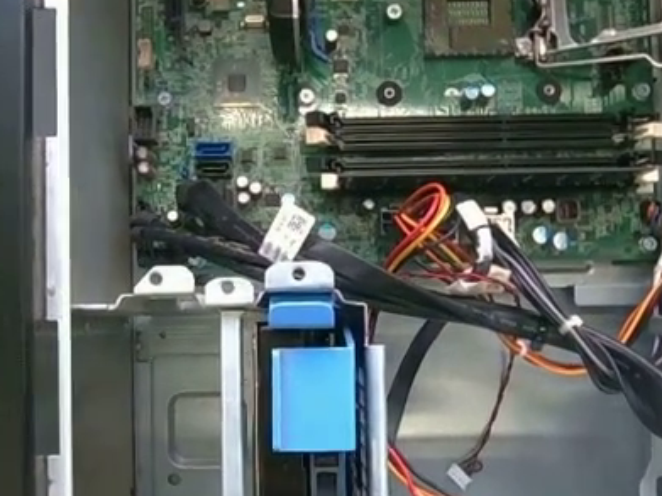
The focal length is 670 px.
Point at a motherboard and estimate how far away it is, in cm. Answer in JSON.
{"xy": [337, 61], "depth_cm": 31.4}
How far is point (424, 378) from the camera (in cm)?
32.7
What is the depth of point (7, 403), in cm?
15.4
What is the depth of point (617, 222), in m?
0.312
